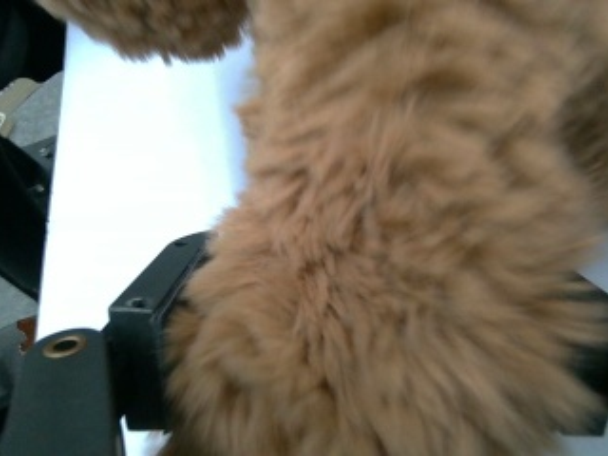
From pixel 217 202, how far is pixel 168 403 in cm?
11.2

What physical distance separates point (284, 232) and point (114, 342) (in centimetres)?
3.6

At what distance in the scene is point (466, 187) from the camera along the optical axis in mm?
62

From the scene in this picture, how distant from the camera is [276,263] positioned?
69mm

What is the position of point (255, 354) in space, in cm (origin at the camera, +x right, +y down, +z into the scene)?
(-0.7, 2.0, 6.4)

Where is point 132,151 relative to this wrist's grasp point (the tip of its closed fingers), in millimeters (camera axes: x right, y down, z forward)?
(-93, -44, 87)

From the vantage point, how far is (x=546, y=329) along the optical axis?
61 mm

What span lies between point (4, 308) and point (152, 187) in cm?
110.5

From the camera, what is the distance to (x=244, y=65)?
21.3cm

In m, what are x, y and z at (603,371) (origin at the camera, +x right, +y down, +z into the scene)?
(0.053, 0.025, 0.072)

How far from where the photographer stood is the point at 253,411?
6.2 cm

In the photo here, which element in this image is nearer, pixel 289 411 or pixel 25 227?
pixel 289 411

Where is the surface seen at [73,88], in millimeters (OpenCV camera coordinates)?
(-132, -80, 236)

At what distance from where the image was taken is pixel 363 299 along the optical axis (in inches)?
2.47

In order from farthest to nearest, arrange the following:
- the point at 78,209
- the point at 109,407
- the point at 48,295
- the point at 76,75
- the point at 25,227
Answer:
the point at 25,227
the point at 76,75
the point at 78,209
the point at 48,295
the point at 109,407

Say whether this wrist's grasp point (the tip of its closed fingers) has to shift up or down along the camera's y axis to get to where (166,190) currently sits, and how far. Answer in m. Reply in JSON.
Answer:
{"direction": "up", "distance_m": 0.023}

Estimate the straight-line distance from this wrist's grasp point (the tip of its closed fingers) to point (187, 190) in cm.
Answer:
9.3

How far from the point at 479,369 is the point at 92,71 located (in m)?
0.260

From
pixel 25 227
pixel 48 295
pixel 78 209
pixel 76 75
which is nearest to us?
pixel 48 295

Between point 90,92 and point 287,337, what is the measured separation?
0.224 m

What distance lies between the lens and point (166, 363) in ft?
0.234

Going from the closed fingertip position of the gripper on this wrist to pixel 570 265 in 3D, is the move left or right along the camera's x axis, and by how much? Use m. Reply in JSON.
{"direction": "right", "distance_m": 0.032}

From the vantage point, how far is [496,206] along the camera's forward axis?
61 millimetres

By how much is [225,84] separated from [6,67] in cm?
13.0

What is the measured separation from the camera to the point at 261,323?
65 mm

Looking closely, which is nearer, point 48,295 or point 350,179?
point 350,179

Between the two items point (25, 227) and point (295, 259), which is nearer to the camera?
point (295, 259)
